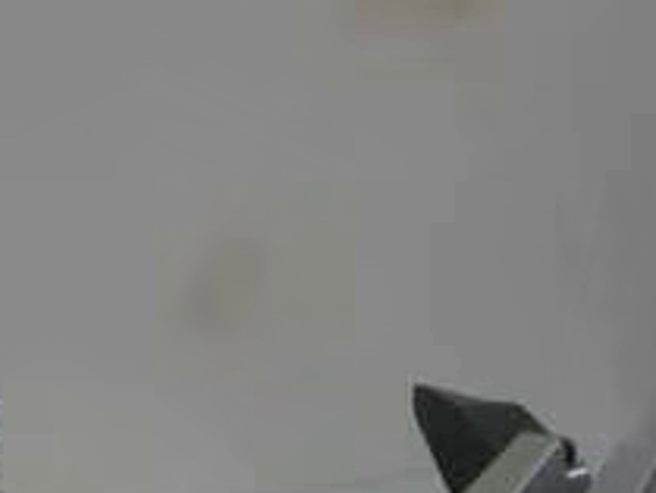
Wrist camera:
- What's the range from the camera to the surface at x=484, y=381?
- 72.4 cm.
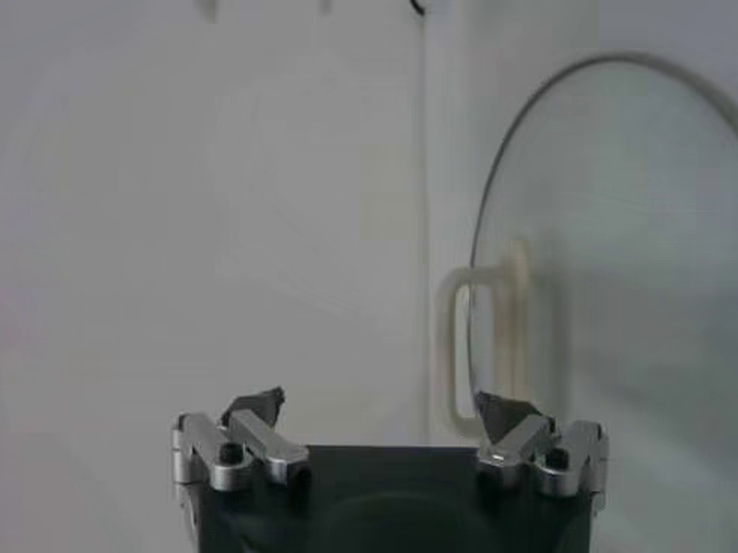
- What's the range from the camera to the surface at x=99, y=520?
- 51.6 cm.
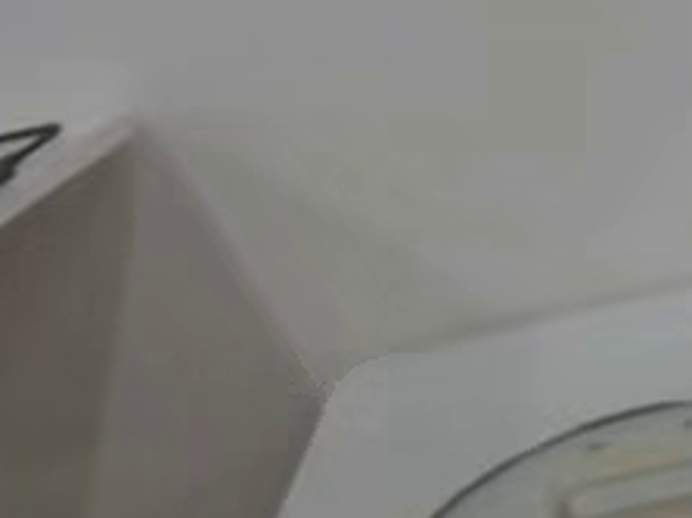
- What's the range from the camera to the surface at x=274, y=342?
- 73.5 cm.
